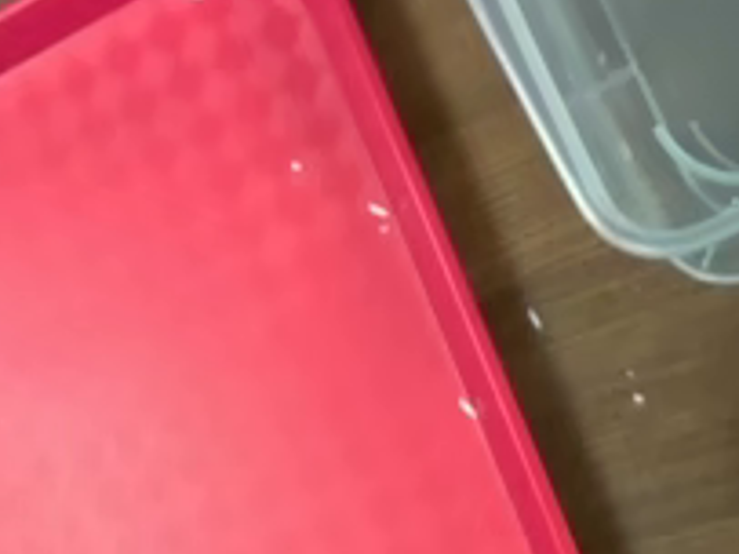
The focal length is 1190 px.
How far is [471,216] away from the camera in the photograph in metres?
0.362

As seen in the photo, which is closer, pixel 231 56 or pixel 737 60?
pixel 737 60

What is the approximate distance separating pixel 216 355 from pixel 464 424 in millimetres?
84

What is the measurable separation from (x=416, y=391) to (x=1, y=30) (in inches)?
7.08

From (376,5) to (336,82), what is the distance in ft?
0.088

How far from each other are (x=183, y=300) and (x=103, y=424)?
0.163 ft

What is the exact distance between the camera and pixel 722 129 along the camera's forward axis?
0.335 m

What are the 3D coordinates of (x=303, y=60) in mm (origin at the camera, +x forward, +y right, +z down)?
(378, -20, -67)

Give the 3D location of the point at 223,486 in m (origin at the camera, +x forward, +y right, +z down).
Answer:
(0.379, -0.046, 0.067)

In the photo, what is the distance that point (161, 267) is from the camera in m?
0.390

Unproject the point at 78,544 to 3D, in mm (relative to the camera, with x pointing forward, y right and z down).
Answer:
(394, -96, 89)

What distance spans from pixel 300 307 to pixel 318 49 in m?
0.081

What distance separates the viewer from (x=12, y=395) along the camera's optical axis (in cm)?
40.5

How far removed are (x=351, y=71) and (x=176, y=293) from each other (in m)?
0.091

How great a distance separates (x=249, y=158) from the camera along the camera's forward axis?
1.254ft

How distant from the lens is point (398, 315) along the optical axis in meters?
0.364

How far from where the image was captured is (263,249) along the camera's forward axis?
37.9 cm

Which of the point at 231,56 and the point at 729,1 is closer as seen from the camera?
the point at 729,1

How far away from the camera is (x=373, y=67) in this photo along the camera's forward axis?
35.7 centimetres

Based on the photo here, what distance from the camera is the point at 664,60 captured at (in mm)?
342
